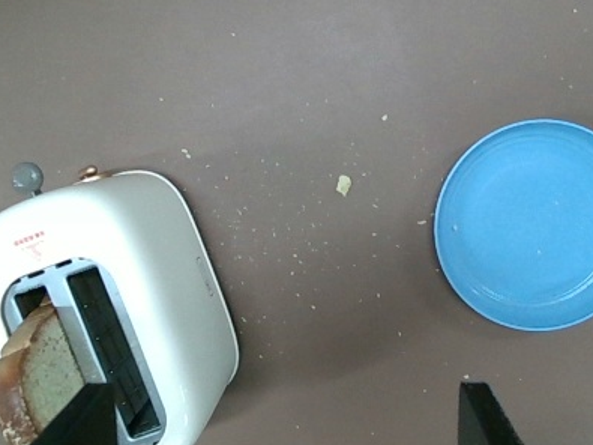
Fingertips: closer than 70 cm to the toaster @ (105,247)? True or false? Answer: True.
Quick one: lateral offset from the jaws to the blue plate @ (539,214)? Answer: Right 21.4 cm.
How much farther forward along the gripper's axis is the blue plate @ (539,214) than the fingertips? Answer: Around 39.3 cm.
